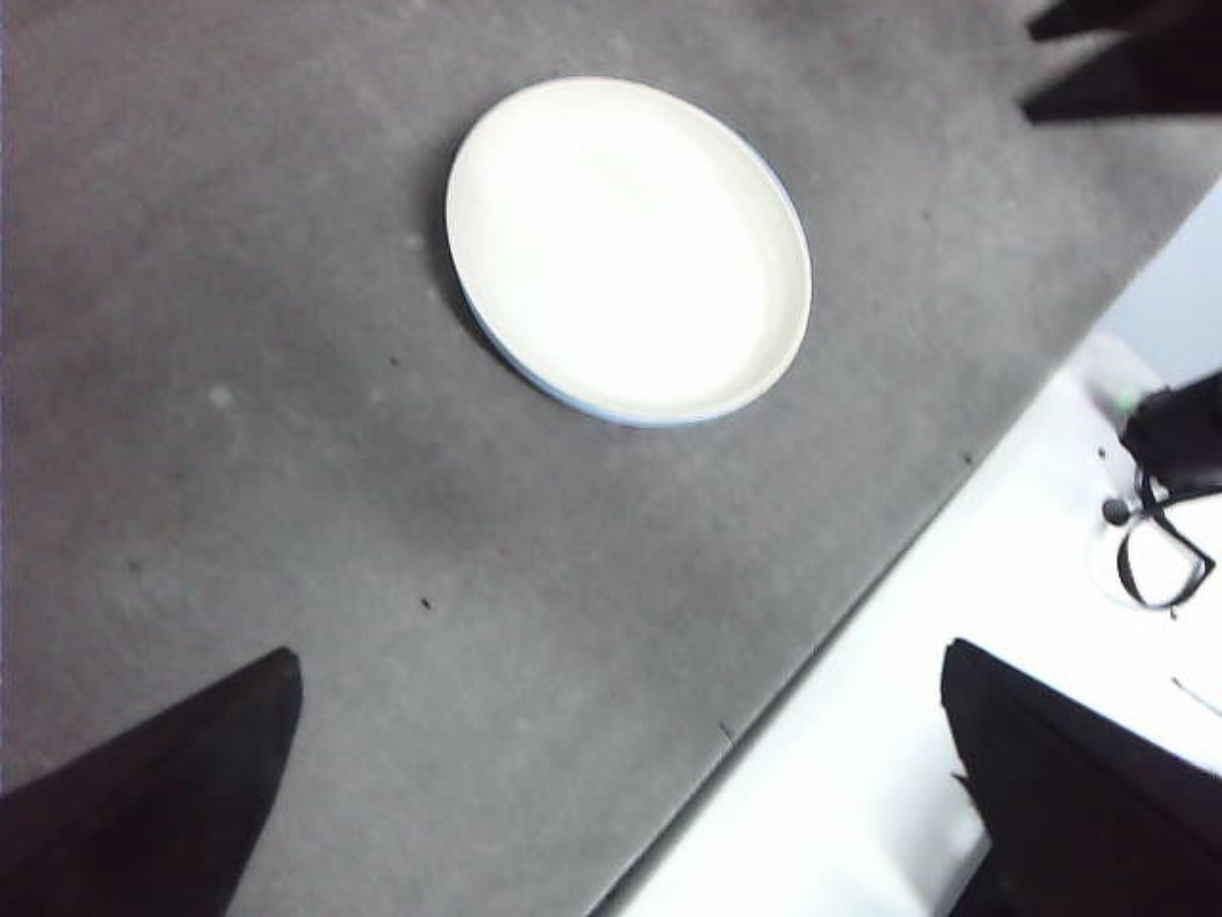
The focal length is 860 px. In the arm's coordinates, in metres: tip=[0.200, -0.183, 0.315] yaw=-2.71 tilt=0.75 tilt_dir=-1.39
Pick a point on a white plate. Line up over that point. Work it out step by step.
White plate: pixel (631, 243)
Spot straight below the gripper: (481, 750)
Error right in the picture ≈ 0.065 m
Error up in the picture ≈ 0.265 m
Picture right, in the arm's axes = (cos(yaw), sin(yaw)) = (cos(-2.71), sin(-2.71)) = (-0.908, -0.418)
Picture up, in the arm's axes = (-sin(yaw), cos(yaw)) = (0.418, -0.908)
Move = error right × picture right + error up × picture up = 0.065 × (-0.908, -0.418) + 0.265 × (0.418, -0.908) = (0.052, -0.268) m
New position = tip + move = (0.200, -0.183) + (0.052, -0.268) = (0.252, -0.451) m
Length of the move = √(0.052² + (-0.268)²) = 0.273 m
Lined up already (within 0.02 m)? 0.273 ≥ 0.02, so no
